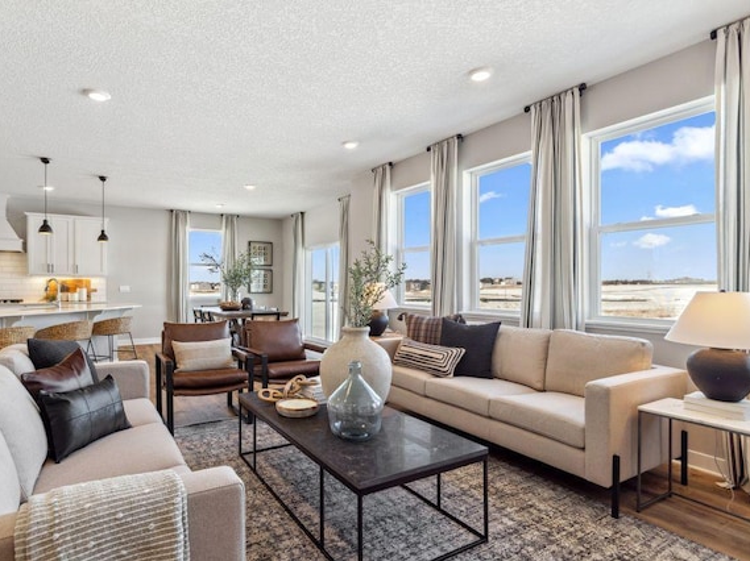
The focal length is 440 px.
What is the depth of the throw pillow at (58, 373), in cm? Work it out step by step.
Edge pixels: (28, 391), (90, 361)
True size ≈ 34.1 cm
Apparent size = sqrt((90 - 28)^2 + (391 - 361)^2) = 69 px
Distance from the camera = focal length * true size / apparent size = 440 * 34.1 / 69 = 217.4 cm
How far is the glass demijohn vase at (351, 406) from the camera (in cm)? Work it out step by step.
Edge pixels: (355, 361), (355, 440)
True size ≈ 39.1 cm
Apparent size = 440 - 361 = 79 px
Distance from the camera = focal length * true size / apparent size = 440 * 39.1 / 79 = 217.8 cm
